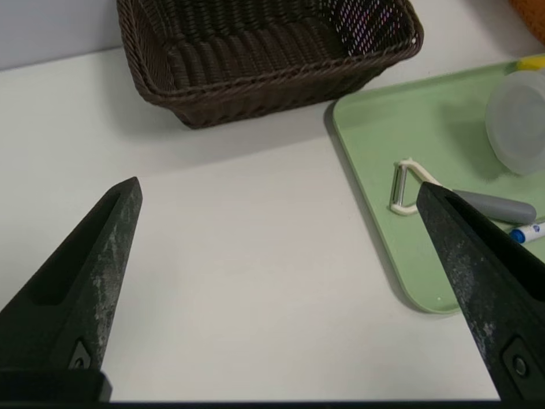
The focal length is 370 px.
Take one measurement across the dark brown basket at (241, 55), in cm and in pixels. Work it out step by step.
Physical size ≈ 27.0 cm
Edges: (127, 60), (401, 60)
Size in pixels = 401 - 127 = 274 px
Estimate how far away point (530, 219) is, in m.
0.37
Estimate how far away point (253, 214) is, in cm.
40.4
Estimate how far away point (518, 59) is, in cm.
47.4
